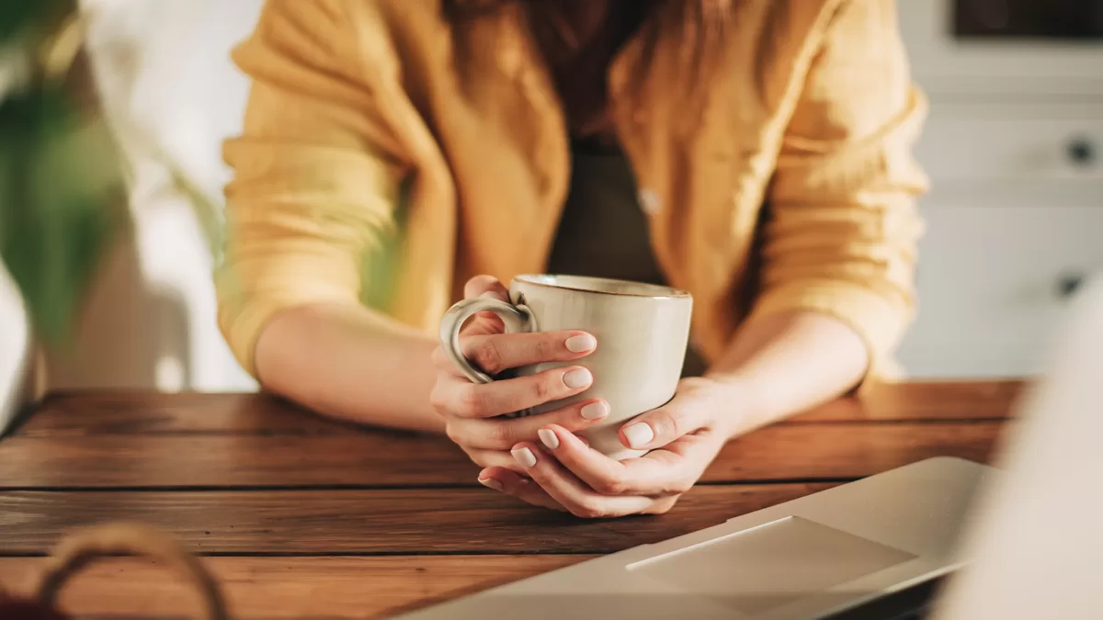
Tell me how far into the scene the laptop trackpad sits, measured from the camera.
I'd say 53.4 cm.

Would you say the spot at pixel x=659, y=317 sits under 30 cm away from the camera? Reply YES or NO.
NO.

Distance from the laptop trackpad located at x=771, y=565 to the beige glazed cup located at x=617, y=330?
It's about 12.7 cm.

